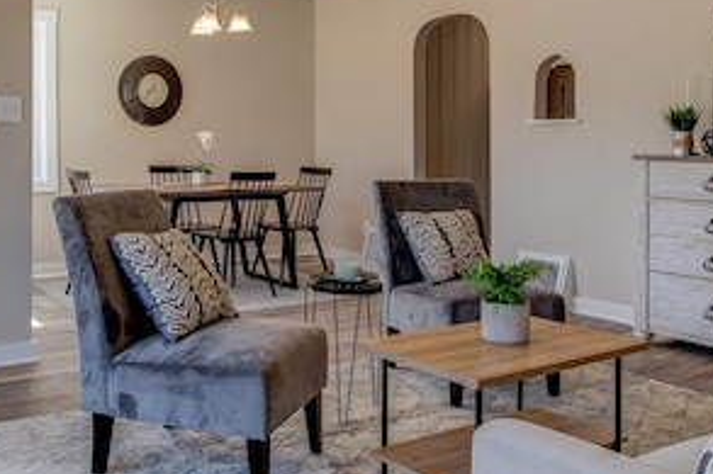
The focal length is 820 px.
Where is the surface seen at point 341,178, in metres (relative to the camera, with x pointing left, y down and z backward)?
(0.15, -0.54, -7.46)

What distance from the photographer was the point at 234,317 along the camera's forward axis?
305 cm

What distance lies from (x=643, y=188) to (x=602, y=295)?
964 mm

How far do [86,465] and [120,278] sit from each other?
2.10 feet

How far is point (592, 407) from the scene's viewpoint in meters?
3.63

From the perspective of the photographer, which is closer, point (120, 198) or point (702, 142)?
point (120, 198)

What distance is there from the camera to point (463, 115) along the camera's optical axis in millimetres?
7603

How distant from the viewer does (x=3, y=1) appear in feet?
12.2

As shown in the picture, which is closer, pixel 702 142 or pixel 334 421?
pixel 334 421

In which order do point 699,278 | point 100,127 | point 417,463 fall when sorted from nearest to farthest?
point 417,463, point 699,278, point 100,127

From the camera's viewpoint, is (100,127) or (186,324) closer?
(186,324)

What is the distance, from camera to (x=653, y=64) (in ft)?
16.4

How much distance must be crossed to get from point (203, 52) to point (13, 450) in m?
4.61

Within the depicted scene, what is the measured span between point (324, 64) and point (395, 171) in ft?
4.48

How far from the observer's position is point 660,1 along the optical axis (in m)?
4.92

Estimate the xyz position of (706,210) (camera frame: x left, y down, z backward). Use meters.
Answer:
(-1.75, -0.16, -4.47)

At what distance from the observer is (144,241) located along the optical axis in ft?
9.15

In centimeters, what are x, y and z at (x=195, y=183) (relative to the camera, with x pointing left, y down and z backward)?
(121, -40, -601)

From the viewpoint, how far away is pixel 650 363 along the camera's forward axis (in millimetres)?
4378

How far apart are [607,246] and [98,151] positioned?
379 centimetres

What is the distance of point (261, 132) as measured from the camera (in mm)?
7308

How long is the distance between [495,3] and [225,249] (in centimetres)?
287

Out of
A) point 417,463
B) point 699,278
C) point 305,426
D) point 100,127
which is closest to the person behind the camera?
point 417,463
